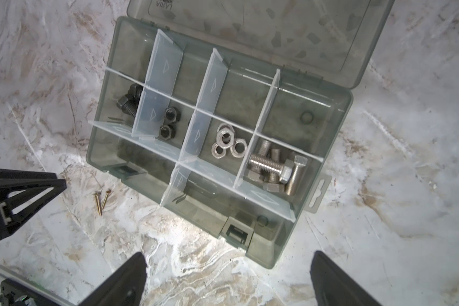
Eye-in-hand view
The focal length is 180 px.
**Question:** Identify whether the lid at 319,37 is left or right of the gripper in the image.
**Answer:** For the lid at 319,37, it's right.

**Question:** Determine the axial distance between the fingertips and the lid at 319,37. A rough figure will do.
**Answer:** It's 8 in.

